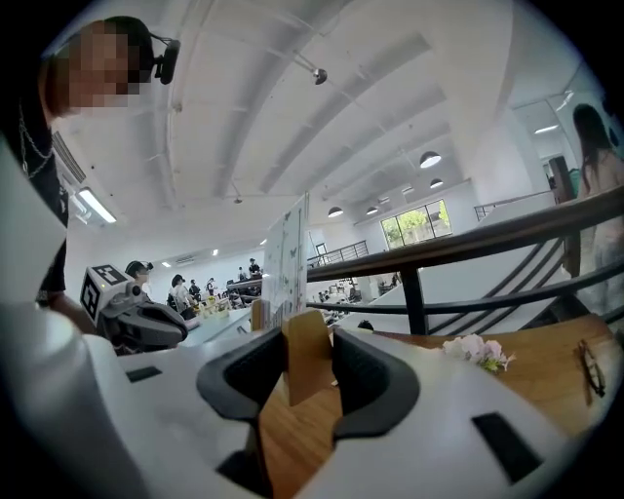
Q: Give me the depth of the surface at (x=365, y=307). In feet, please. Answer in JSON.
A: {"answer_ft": 2.1}
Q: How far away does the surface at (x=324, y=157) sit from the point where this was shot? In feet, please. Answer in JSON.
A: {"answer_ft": 12.5}
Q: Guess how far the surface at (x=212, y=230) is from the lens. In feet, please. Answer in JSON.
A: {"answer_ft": 12.2}
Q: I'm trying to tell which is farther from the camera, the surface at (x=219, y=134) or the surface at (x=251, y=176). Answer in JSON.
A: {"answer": "surface at (x=251, y=176)"}
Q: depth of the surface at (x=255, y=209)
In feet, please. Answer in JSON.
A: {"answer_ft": 14.8}
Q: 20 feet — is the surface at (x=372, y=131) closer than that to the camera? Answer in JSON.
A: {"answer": true}
